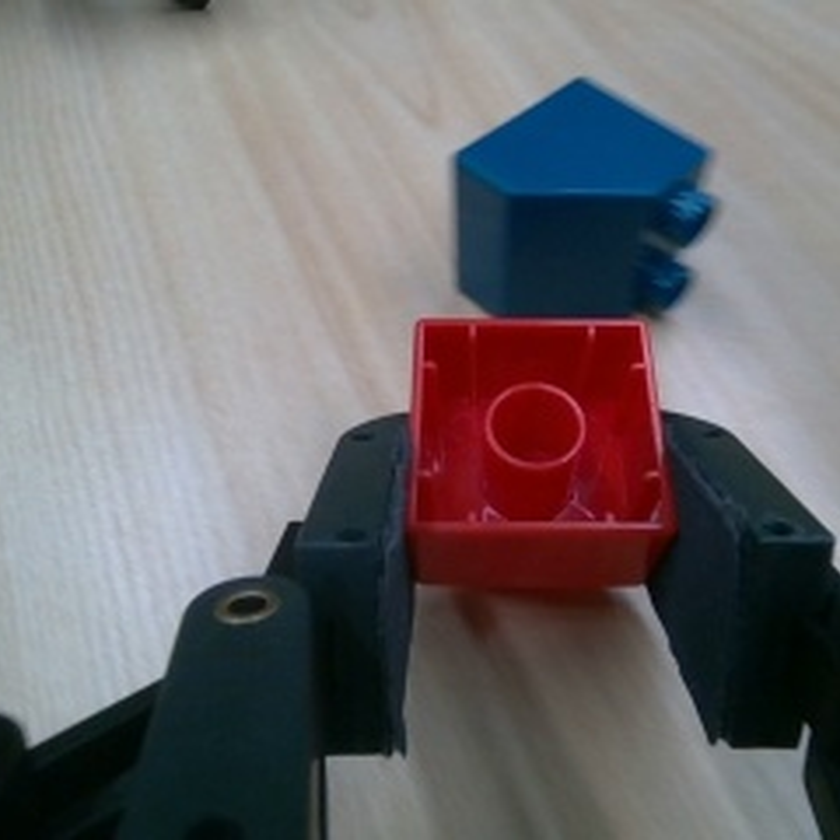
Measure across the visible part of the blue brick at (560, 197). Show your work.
Physical size ≈ 4.1 cm
Opposite edges: (456, 197), (708, 197)
Apparent size = 708 - 456 = 252 px
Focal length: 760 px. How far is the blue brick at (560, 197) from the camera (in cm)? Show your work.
Distance = focal length * physical size / apparent size = 760 * 4.1 / 252 = 12.4 cm
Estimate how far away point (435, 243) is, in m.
0.154
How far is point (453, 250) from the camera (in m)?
0.139
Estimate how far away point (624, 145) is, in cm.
12.2
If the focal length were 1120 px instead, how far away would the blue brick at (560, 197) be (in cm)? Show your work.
Distance = focal length * physical size / apparent size = 1120 * 4.1 / 252 = 18.2 cm
